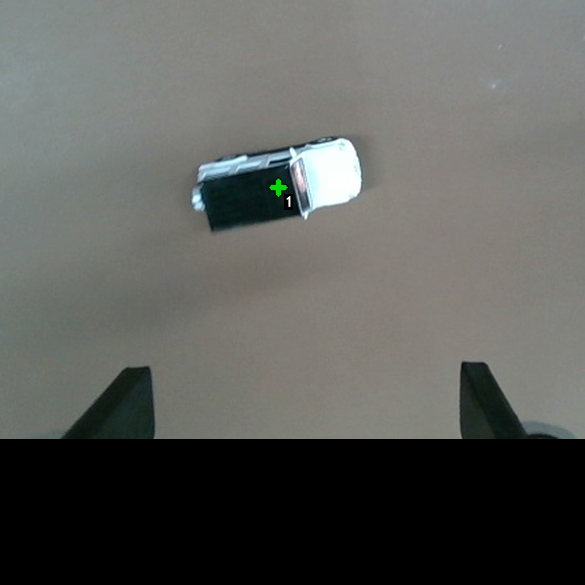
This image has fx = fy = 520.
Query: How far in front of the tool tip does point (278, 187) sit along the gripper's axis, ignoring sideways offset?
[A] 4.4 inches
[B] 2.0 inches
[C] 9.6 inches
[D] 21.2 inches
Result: [C] 9.6 inches
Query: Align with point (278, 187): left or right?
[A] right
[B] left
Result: [B] left
